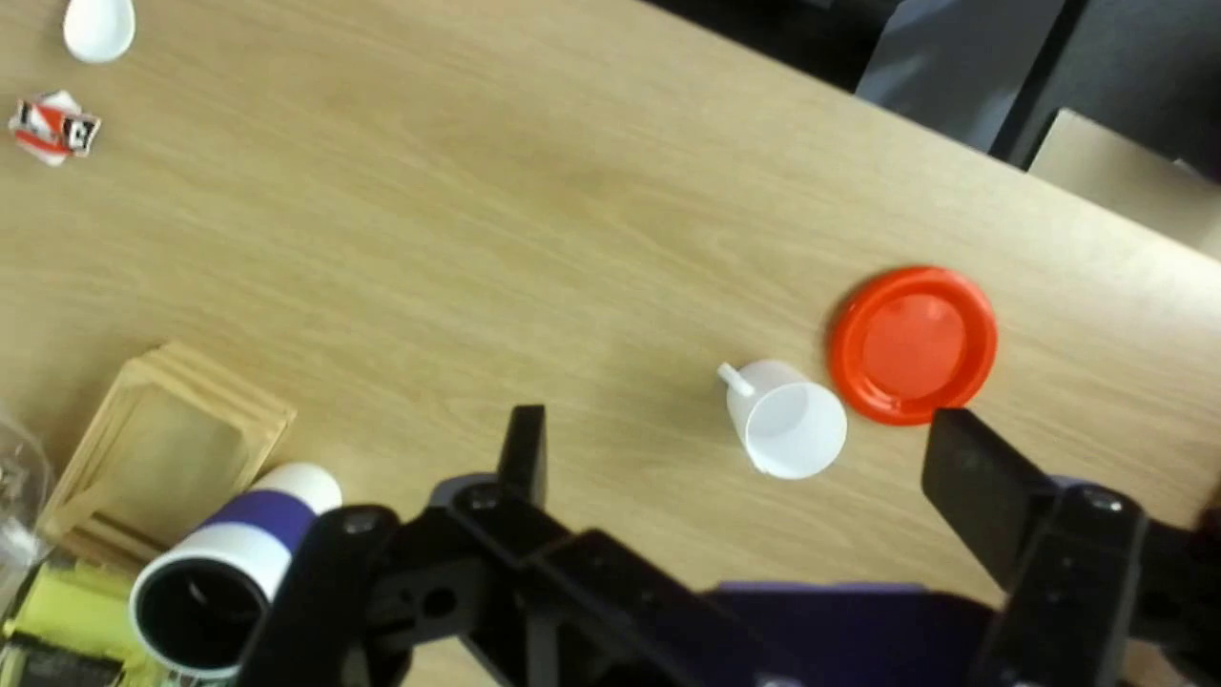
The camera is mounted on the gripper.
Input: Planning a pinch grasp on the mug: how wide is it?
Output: Approximately 74 mm
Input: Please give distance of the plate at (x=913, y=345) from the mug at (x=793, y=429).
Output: Approximately 144 mm
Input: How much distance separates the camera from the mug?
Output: Approximately 506 mm
